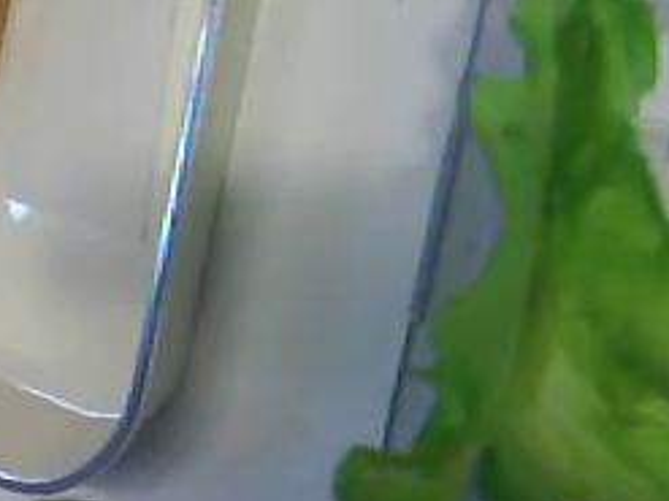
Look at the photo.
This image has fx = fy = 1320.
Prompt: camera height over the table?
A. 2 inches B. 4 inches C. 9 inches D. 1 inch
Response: C

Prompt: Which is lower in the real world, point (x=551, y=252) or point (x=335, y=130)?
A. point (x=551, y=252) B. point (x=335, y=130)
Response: B

